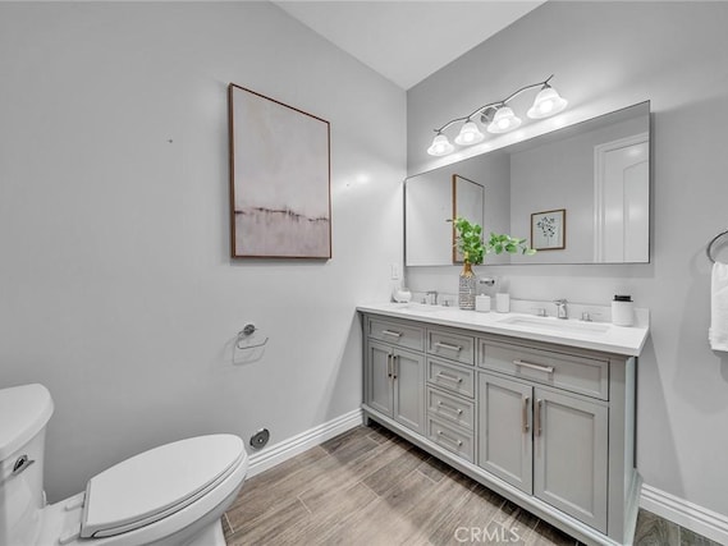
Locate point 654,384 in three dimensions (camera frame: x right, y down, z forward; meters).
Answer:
(1.33, 0.51, 1.32)

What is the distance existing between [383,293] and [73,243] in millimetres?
1702

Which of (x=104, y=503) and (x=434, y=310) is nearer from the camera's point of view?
(x=104, y=503)

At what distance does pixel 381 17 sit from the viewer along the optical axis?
1.79m

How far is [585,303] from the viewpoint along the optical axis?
153 cm

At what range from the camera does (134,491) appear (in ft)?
3.28

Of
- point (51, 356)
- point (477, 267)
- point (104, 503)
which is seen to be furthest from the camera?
point (477, 267)

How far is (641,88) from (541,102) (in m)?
0.41

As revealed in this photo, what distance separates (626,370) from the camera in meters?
1.03

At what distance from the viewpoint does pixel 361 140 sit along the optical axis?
216 centimetres

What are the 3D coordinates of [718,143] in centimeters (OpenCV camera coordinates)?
(144, -53, 116)

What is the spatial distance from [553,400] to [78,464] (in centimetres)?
191

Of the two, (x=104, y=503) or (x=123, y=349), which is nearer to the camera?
(x=104, y=503)

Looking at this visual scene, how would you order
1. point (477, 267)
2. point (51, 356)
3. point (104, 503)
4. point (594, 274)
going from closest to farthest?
point (104, 503), point (51, 356), point (594, 274), point (477, 267)

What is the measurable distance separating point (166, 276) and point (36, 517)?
85 cm

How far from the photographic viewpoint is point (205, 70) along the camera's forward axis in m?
1.52

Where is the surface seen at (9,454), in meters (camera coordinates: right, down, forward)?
(-0.85, 0.44, 0.77)

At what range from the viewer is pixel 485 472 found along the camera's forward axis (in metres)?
1.44

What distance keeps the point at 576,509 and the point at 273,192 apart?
2.00 metres

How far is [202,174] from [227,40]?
726mm

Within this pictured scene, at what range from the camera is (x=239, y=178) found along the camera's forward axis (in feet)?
5.21

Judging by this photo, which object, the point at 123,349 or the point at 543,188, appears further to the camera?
the point at 543,188

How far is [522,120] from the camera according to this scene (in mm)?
1763
